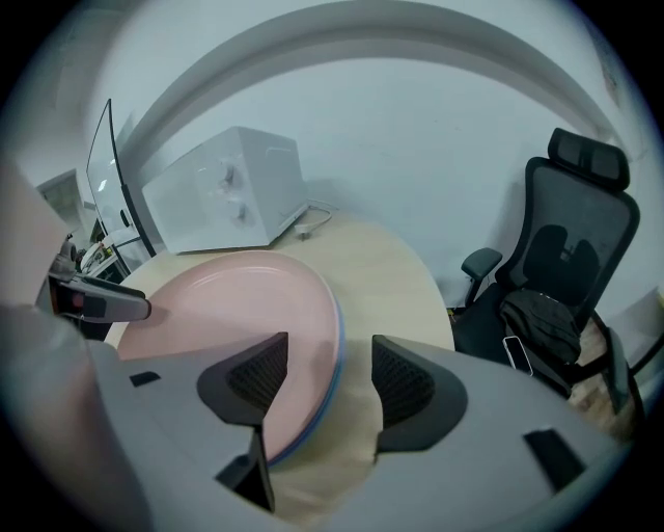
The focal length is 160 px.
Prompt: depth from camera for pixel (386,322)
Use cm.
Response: About 16.0 cm.

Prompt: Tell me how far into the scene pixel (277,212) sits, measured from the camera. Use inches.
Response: About 13.8 in.

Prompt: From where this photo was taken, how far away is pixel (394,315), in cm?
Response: About 16.6 cm.

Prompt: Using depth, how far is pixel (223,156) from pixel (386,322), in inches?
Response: About 14.6 in.

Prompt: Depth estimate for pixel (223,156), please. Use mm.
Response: About 227 mm.

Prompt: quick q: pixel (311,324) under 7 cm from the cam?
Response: No.

